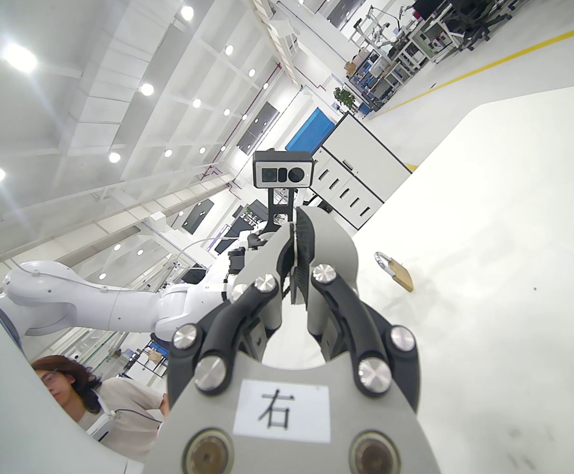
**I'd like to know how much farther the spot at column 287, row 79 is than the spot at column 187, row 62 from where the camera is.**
approx. 2.22 meters

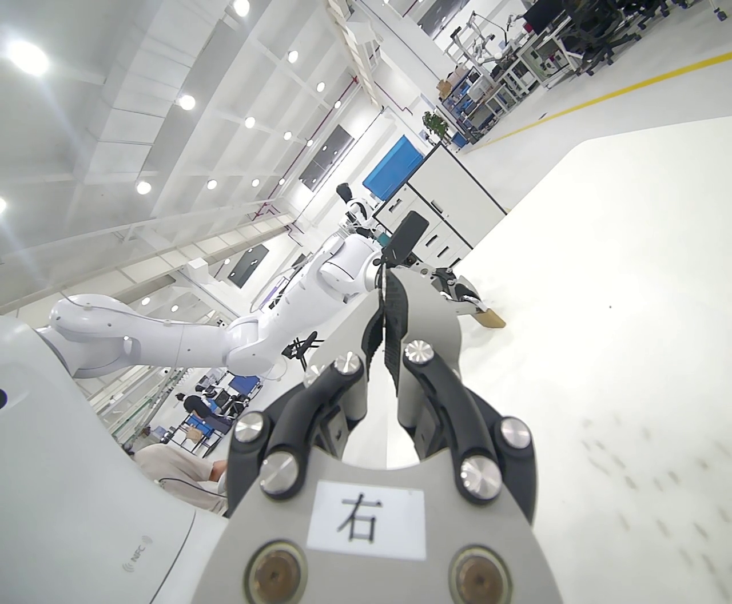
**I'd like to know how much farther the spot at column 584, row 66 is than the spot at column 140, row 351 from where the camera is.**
approx. 2.69 meters

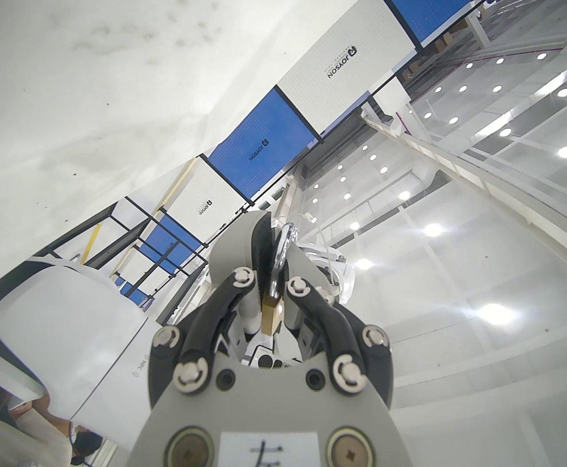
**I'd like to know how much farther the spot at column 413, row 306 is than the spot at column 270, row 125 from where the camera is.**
approx. 4.59 meters

